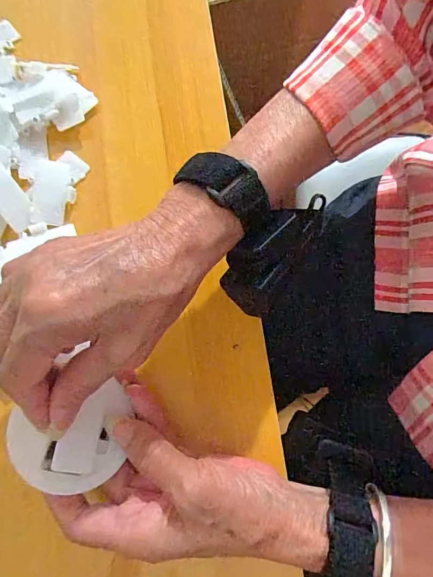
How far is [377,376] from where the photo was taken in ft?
0.985

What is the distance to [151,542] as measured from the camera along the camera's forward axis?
0.198 m

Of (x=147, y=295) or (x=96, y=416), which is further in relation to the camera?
(x=96, y=416)

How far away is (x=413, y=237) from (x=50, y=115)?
0.280 m

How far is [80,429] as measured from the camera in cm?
23.1

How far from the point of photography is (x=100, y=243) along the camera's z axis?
0.634 ft

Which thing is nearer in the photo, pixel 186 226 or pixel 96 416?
pixel 186 226

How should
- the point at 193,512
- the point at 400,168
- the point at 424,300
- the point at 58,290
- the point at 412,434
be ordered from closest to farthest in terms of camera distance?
the point at 58,290 < the point at 193,512 < the point at 424,300 < the point at 412,434 < the point at 400,168

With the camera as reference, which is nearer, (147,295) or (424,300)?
(147,295)

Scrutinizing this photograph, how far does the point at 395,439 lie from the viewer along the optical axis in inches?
11.21

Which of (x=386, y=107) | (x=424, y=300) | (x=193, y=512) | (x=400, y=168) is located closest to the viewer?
(x=193, y=512)

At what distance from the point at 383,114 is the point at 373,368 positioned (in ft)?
0.592

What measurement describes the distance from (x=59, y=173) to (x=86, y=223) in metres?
0.043

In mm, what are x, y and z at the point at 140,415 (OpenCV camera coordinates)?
(-46, 76, 238)

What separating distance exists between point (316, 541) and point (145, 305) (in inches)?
5.93

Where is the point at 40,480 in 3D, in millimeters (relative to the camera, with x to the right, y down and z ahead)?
(-93, 101, 209)

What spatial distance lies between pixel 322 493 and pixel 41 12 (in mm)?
419

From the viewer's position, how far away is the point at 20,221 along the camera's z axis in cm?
28.7

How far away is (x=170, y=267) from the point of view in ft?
0.618

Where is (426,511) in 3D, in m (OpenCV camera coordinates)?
(0.120, 0.127, 0.225)

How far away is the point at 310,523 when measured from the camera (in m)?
0.209

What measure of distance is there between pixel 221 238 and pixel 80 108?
0.611 feet

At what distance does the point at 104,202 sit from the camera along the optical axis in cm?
29.9
